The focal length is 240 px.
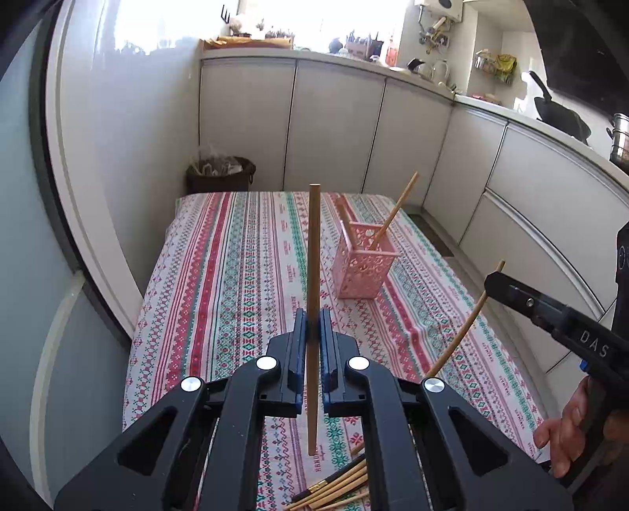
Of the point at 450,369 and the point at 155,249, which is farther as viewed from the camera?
the point at 155,249

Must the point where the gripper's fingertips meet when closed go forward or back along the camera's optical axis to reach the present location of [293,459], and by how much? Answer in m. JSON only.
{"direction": "forward", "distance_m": 0.059}

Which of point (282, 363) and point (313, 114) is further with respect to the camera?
point (313, 114)

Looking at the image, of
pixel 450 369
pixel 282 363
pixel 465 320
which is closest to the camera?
pixel 282 363

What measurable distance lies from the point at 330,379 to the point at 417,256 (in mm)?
488

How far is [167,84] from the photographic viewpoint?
470 millimetres

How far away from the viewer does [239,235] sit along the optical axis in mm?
469

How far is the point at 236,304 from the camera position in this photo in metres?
0.34

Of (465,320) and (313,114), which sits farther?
(313,114)

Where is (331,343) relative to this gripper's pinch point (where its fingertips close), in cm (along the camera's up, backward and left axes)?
(0.0, 3.8, -0.7)

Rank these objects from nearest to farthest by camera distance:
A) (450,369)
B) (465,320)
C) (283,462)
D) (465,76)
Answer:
(283,462), (450,369), (465,320), (465,76)

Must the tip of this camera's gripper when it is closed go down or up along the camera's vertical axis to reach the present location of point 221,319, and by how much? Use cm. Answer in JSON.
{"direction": "down", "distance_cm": 5.3}

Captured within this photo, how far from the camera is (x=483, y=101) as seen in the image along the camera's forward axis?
69.7 cm

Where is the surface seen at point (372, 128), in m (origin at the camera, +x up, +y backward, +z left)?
(0.593, -0.982, -0.264)

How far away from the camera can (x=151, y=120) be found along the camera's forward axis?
0.44m

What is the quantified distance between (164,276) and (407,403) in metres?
0.40

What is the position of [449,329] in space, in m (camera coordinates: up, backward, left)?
(-0.121, -0.352, -0.227)

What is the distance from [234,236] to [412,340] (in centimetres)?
37.2

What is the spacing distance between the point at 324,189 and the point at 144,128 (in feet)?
2.86

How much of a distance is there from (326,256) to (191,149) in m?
0.76

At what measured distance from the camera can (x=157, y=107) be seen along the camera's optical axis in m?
0.45

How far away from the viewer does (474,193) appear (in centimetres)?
89.1

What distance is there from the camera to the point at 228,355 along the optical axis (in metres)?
0.28

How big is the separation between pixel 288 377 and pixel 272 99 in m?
1.04

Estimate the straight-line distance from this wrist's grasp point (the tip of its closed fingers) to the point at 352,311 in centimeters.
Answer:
25.1

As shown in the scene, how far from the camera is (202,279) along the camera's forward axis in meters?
0.37

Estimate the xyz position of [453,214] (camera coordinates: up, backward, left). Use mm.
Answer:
(215, -1048, -690)
